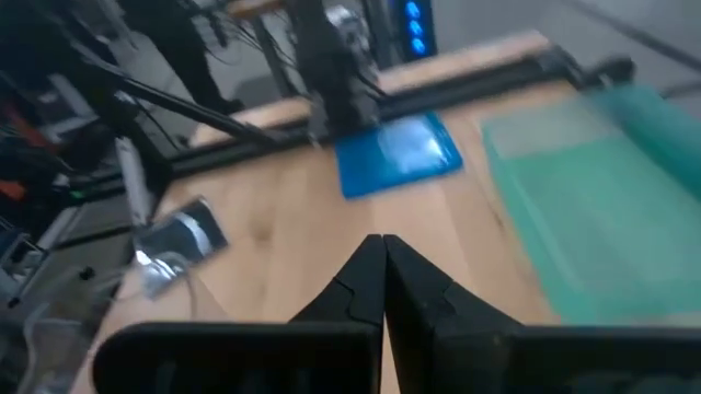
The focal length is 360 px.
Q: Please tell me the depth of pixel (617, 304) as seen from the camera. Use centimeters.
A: around 30.5cm
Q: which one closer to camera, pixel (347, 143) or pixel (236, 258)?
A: pixel (236, 258)
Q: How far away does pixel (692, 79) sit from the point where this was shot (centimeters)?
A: around 167.7cm
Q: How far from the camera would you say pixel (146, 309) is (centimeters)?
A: around 45.6cm
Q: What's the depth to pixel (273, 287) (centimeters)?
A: around 42.5cm
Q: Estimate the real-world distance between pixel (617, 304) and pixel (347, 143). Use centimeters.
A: around 40.8cm
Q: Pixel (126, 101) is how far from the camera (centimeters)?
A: around 58.9cm
